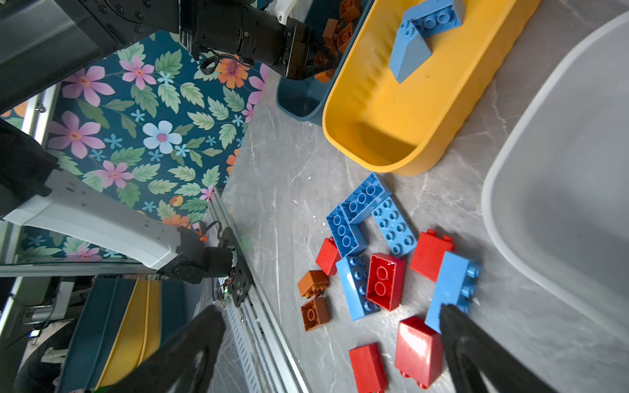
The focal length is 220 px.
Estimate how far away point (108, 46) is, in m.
0.209
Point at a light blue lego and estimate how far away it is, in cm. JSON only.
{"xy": [350, 266], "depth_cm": 26.5}
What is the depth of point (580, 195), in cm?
16.5
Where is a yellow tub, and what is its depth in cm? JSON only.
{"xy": [391, 123], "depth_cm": 29.5}
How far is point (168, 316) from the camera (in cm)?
67.0
